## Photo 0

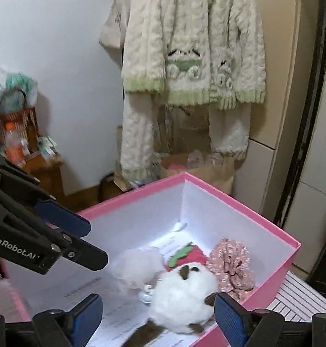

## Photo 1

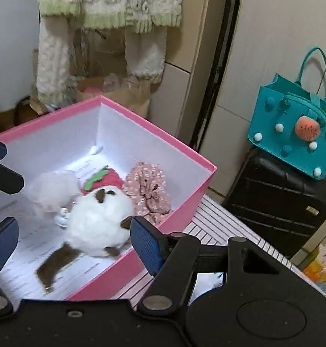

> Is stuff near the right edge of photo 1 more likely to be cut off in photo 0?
Yes.
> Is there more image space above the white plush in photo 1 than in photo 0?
No.
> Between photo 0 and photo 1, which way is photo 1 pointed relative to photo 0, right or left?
Right.
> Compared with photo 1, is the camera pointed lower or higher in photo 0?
Higher.
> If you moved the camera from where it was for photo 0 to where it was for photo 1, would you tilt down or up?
Down.
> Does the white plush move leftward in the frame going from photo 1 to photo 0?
No.
